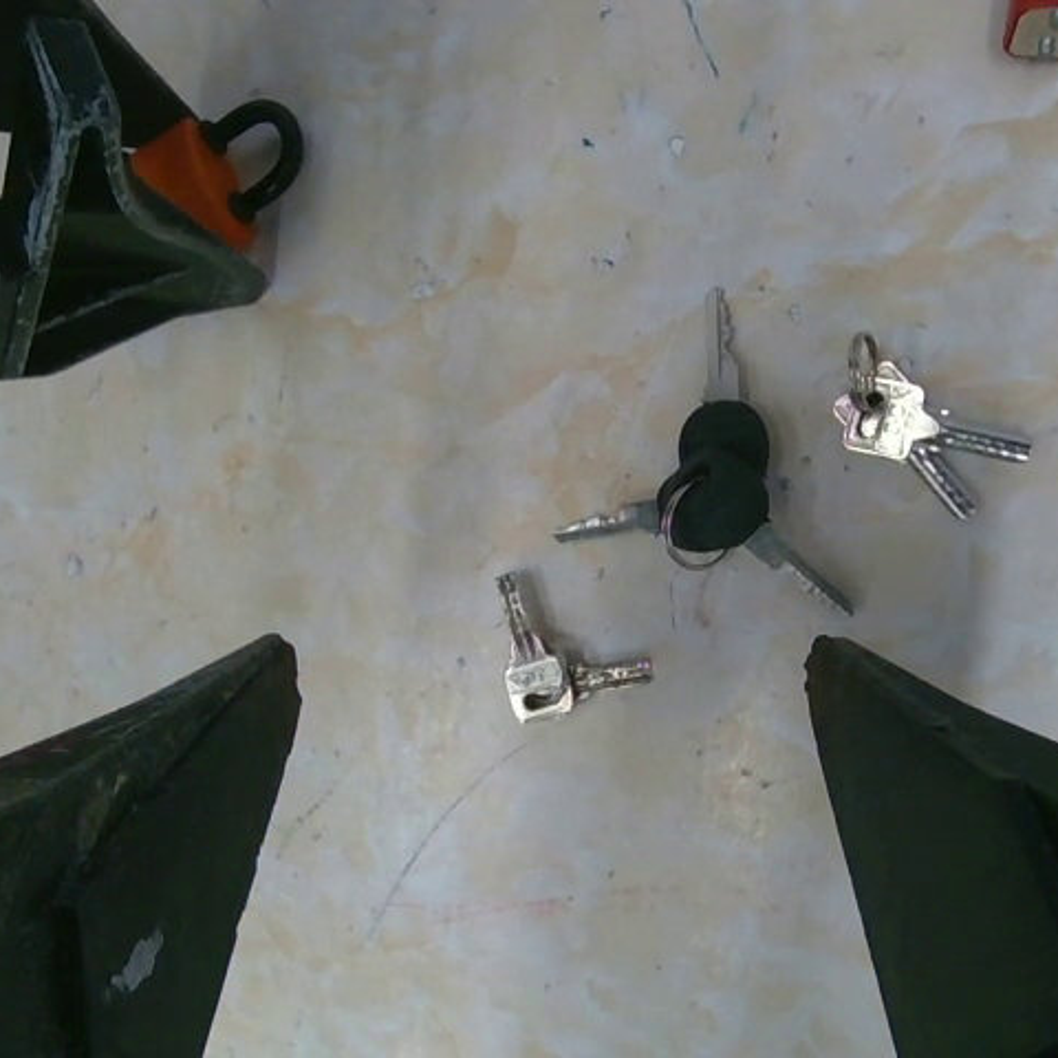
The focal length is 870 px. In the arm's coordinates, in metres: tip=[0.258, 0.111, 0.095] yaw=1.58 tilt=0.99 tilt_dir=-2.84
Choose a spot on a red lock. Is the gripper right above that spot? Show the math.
Red lock: pixel (1048, 31)
Spot straight below the gripper: (687, 631)
Gap right in the image ≈ 0.085 m
Gap up in the image ≈ 0.131 m
Image right, in the arm's axes = (cos(yaw), sin(yaw)) = (cos(1.58), sin(1.58)) = (-0.009, 1.000)
Image up, in the arm's axes = (-sin(yaw), cos(yaw)) = (-1.000, -0.009)
Move = gap right × image right + gap up × image up = 0.085 × (-0.009, 1.000) + 0.131 × (-1.000, -0.009) = (-0.132, 0.084) m
Target = tip + move = (0.258, 0.111) + (-0.132, 0.084) = (0.126, 0.195) m
Distance to move = √((-0.132)² + 0.084²) = 0.156 m
Lined up (within 0.02 m)? 0.156 ≥ 0.02, so no
